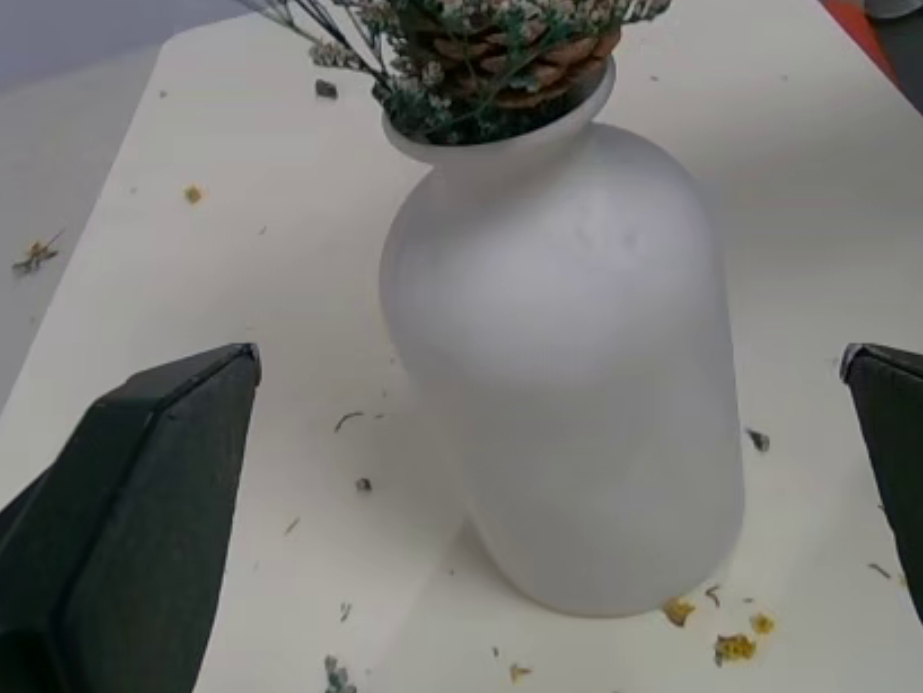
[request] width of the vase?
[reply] 6.8 centimetres.
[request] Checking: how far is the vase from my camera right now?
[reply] 16.5 centimetres.
